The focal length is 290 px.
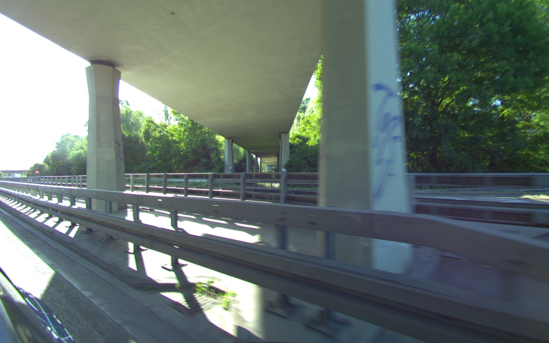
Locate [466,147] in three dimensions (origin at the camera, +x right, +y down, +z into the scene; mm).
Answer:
(15333, -1722, 22319)

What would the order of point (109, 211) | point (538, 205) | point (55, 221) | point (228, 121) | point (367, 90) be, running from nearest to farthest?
point (367, 90) < point (538, 205) < point (55, 221) < point (109, 211) < point (228, 121)

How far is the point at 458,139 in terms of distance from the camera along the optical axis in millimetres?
21231

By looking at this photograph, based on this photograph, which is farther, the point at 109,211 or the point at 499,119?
the point at 499,119

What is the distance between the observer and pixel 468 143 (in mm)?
20665

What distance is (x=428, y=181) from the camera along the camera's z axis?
20183mm

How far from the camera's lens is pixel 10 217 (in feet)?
33.9

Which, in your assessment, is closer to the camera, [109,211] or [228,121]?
[109,211]

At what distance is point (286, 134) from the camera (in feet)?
103

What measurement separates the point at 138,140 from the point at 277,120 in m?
37.9

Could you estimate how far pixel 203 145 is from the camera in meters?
42.2

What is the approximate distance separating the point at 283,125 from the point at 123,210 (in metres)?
19.1

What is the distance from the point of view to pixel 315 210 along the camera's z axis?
8.75m

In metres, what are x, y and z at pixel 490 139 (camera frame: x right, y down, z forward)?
(16.24, -2.27, 21.06)

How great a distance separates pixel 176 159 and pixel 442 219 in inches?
1618

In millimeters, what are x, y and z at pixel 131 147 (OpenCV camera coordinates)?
(-25184, -4131, 51952)

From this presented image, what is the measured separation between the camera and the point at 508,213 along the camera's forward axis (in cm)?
388

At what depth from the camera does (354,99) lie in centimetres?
342

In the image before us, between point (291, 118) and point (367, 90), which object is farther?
point (291, 118)

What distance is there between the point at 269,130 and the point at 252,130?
71.1 inches

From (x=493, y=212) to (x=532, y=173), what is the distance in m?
0.68

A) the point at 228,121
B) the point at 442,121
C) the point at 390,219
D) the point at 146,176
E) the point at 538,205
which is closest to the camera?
the point at 538,205

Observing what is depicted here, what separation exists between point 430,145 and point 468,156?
2.74 m
